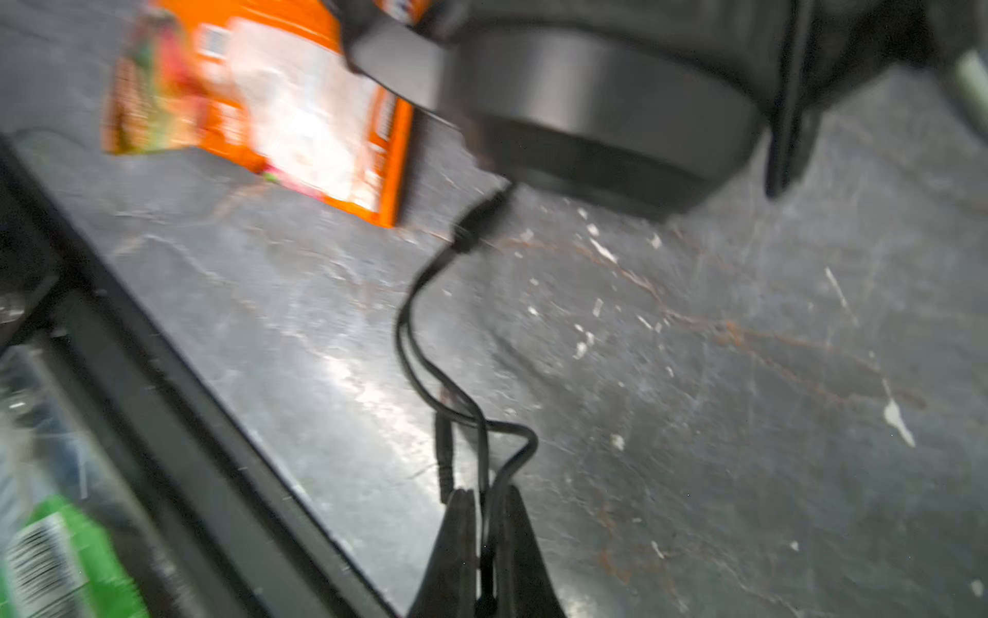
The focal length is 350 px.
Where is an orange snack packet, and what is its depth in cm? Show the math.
Position in the image: (234, 80)
Endpoints: (124, 51), (410, 129)
Size in pixels = √((410 − 124)² + (129 − 51)²) = 296 px
Physical size ≈ 13.7 cm
Distance = focal length × physical size / size in pixels = 350 × 13.7 / 296 = 16.2 cm
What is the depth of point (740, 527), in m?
0.134
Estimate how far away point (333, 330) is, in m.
0.173
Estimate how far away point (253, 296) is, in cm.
18.3
